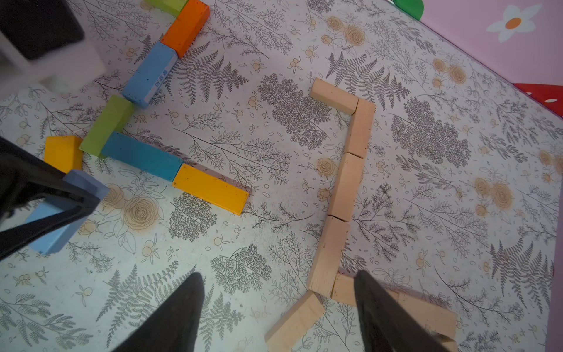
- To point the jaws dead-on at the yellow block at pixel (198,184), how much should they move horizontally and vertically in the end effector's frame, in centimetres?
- 10.1 cm to the left, then 3.4 cm down
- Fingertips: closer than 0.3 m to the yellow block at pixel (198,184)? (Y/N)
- Y
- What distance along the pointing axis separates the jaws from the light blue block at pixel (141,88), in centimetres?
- 21.3 cm
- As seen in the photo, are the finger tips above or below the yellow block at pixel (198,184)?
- below
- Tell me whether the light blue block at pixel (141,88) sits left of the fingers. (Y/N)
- Y
